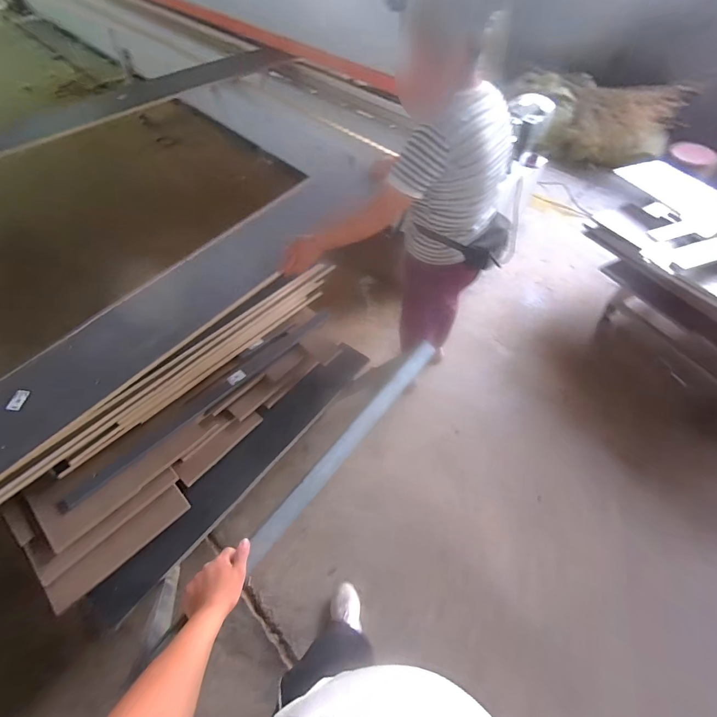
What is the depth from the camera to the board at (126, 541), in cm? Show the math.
Edges: (50, 603), (183, 496)
Real size across the view ≈ 52.7 cm
Size in the image = √((183 − 50)² + (603 − 496)²) = 171 px
Focal length ≈ 360 px
Distance from the camera = focal length × real size / size in the image = 360 × 52.7 / 171 = 110.9 cm
